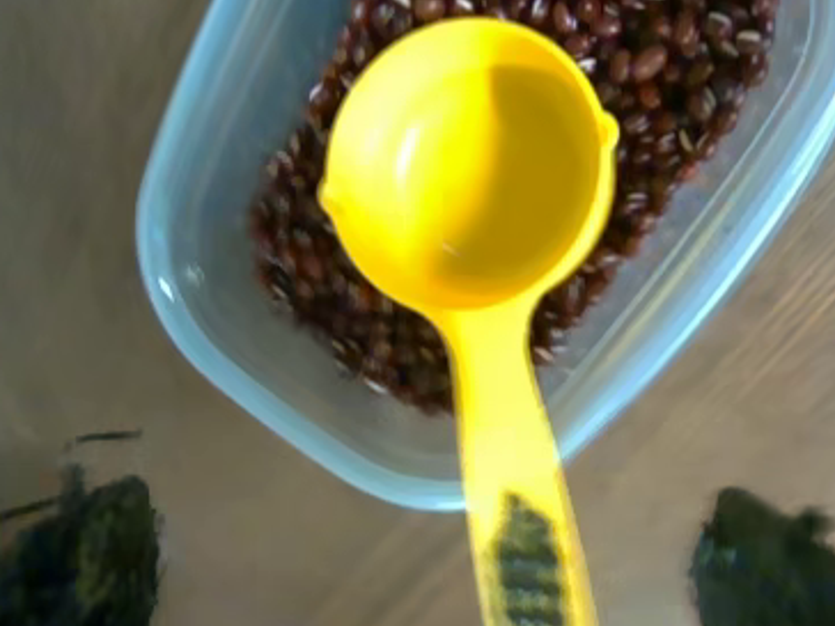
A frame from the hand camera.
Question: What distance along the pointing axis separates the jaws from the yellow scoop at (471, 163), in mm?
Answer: 96 mm

